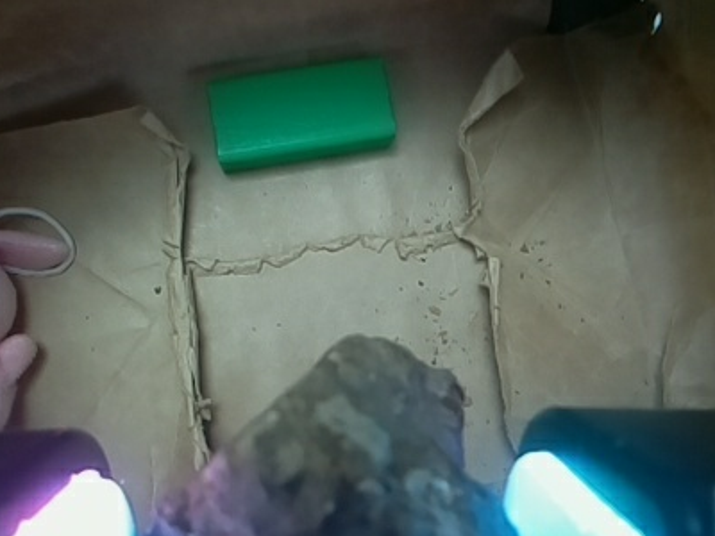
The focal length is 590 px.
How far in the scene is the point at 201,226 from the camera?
213 millimetres

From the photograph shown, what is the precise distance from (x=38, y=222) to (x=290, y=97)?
0.337ft

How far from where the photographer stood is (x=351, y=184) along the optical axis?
221 mm

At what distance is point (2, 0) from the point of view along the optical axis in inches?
6.20

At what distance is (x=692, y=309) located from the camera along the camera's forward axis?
8.27 inches

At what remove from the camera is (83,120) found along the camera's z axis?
207mm

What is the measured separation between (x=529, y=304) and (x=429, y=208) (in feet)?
0.164

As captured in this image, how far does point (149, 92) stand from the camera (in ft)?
0.699

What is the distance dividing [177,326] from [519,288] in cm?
12.3

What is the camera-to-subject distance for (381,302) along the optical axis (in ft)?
0.713

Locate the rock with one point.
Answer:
[345, 513]

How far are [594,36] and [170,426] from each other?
20.5 cm

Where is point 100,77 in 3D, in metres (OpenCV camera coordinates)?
(-0.094, -0.071, 0.207)

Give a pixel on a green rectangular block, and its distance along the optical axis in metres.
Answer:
(301,113), 0.205 metres

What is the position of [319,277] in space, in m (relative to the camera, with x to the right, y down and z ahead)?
(-0.014, 0.004, 0.216)

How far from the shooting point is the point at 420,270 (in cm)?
22.0
